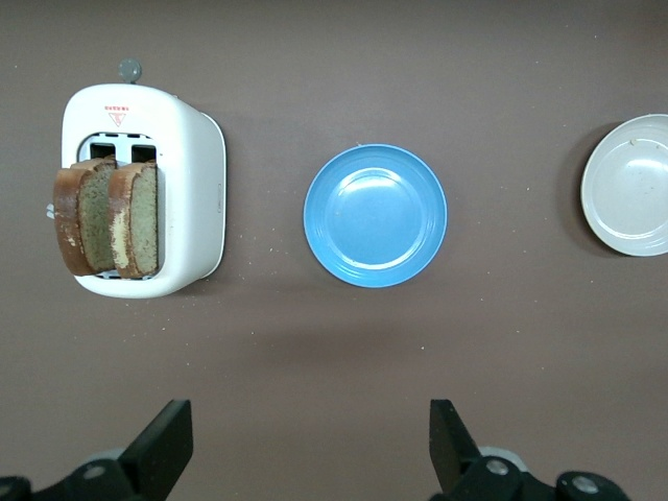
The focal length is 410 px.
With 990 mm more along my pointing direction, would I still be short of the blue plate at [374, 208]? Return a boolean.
false

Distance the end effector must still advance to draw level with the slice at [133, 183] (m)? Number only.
0.197

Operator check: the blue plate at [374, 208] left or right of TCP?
right

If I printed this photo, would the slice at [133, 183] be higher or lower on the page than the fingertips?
higher

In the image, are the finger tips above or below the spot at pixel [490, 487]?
above

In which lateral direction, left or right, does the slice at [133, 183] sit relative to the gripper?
left

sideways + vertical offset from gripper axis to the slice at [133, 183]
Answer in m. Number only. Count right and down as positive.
-0.169, -0.108

